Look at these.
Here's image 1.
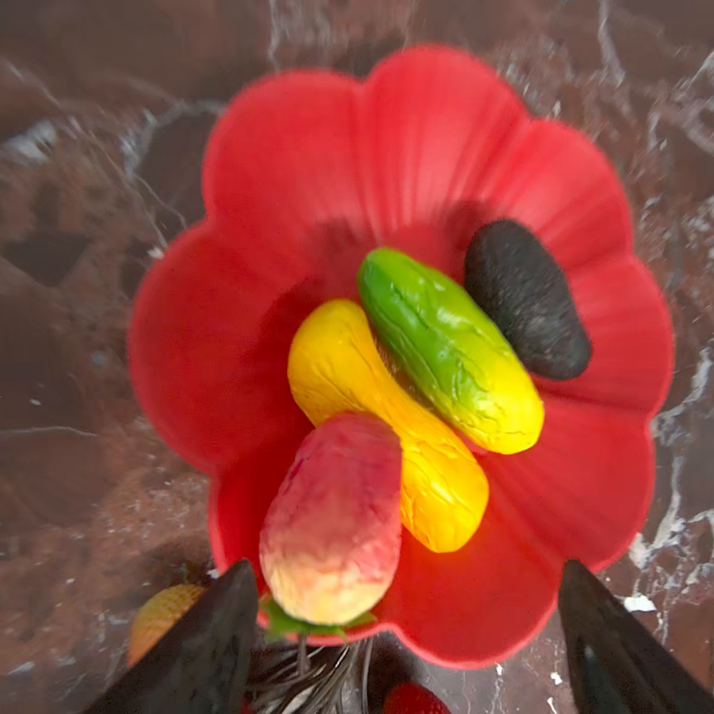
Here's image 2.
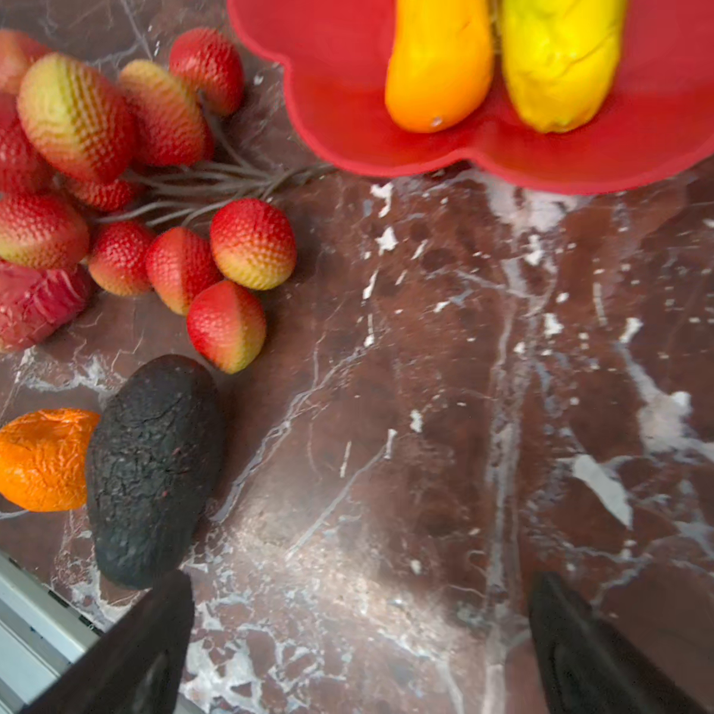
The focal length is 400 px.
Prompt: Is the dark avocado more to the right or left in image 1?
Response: right

